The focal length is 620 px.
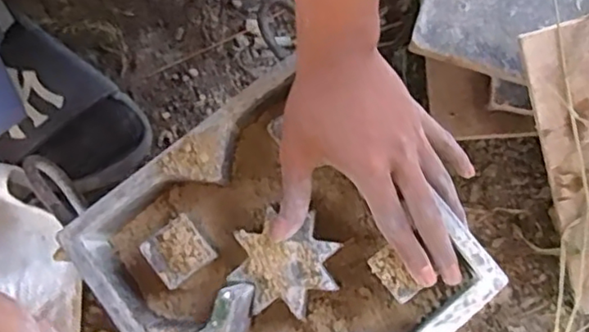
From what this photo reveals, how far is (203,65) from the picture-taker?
62.6 centimetres

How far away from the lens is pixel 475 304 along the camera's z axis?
0.417 metres

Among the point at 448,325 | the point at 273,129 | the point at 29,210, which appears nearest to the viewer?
the point at 448,325

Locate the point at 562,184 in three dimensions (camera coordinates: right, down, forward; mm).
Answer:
(221, 15, 483)

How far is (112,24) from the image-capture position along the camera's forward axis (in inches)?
24.93

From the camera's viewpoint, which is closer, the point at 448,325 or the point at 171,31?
the point at 448,325

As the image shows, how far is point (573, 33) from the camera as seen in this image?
446 millimetres

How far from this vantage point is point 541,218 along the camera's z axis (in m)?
0.548

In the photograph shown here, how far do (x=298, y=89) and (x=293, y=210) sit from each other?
0.270ft

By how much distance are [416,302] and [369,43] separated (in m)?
0.197

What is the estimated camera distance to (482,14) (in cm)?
50.9

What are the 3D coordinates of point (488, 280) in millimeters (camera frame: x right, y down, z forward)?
(135, 79, 416)

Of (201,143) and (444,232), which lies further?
(201,143)

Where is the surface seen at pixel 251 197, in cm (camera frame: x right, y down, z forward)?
(-3.0, 2.4, 49.0)

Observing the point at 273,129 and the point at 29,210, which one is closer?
the point at 273,129

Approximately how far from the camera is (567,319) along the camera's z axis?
519mm

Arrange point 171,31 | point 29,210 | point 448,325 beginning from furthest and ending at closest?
1. point 171,31
2. point 29,210
3. point 448,325

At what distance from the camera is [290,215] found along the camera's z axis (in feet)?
1.418

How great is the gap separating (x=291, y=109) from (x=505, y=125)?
0.745ft

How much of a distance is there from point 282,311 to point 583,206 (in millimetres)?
257

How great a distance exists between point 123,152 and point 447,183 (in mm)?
307

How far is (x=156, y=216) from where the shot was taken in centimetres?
50.6

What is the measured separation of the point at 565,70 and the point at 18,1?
514 mm
